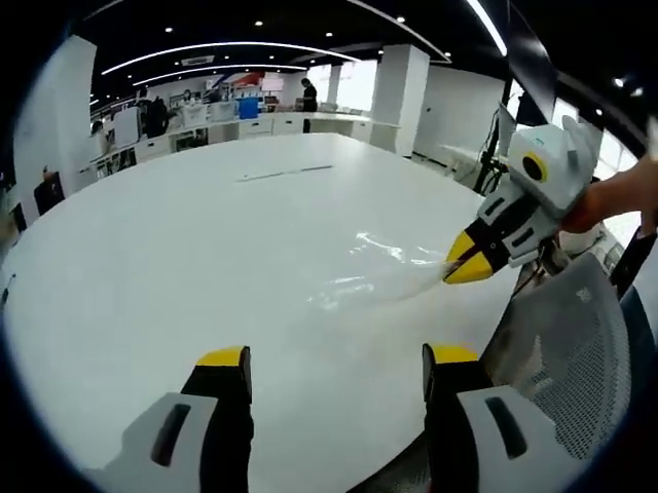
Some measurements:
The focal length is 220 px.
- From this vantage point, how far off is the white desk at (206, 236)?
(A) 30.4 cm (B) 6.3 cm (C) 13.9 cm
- A
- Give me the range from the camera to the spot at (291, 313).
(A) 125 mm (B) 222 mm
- B
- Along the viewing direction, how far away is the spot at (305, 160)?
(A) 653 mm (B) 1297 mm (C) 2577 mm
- A
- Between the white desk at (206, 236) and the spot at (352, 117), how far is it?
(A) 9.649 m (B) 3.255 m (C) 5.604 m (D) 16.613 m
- B
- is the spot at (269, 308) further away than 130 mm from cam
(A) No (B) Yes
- B
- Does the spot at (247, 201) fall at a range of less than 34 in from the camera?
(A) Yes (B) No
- A
